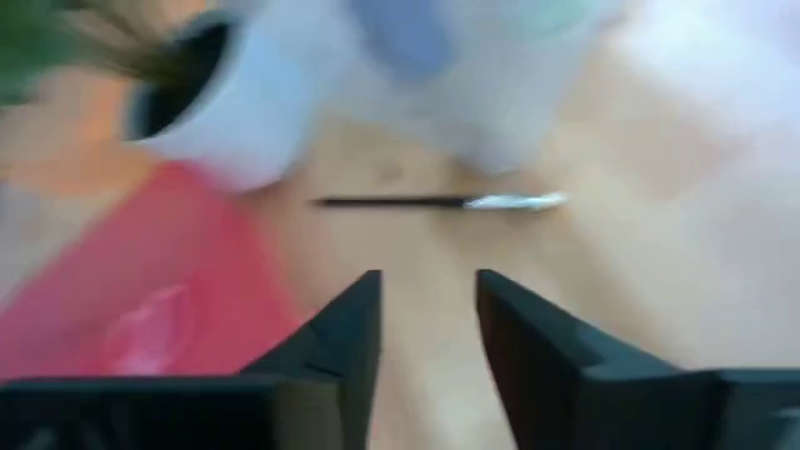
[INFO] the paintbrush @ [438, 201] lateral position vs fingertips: right 1.1 cm
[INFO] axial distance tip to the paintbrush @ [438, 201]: 12.0 cm
